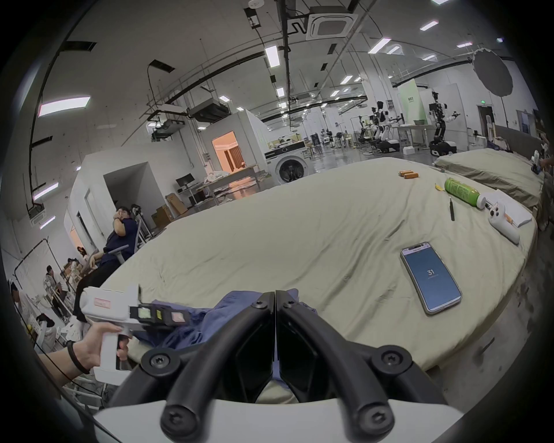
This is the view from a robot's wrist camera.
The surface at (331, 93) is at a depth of 654 cm.
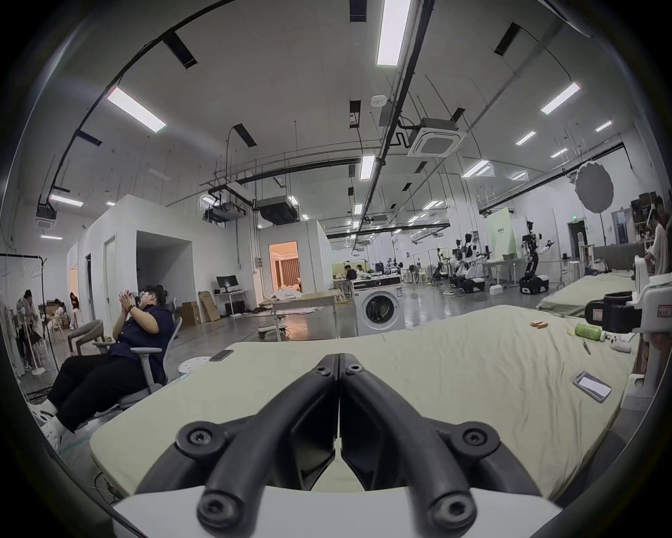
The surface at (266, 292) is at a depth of 733 cm.
